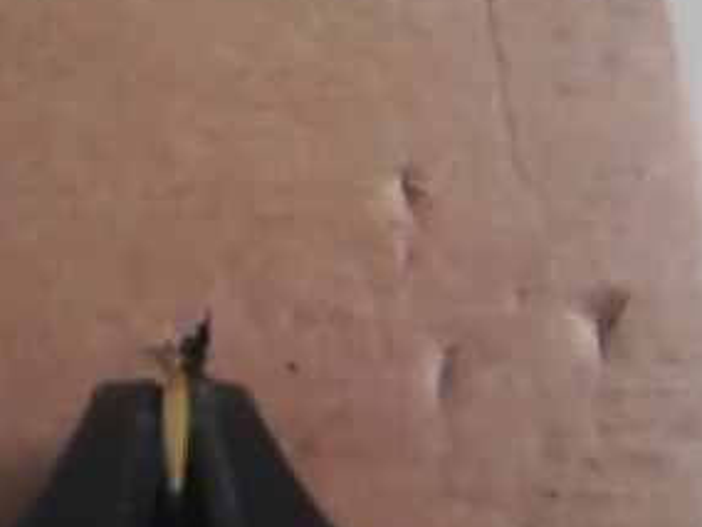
- the spot at (460, 268) camera depth: 153mm
- the spot at (35, 350) depth from viewpoint: 138mm
- the spot at (668, 488) depth from viewpoint: 148mm
- the spot at (629, 421) depth estimate: 150mm
- camera depth of the spot at (362, 468): 141mm
- the spot at (194, 265) range from camera: 146mm
- the spot at (604, 493) depth value: 146mm
- distance between the spot at (194, 265) and the spot at (629, 421): 53mm
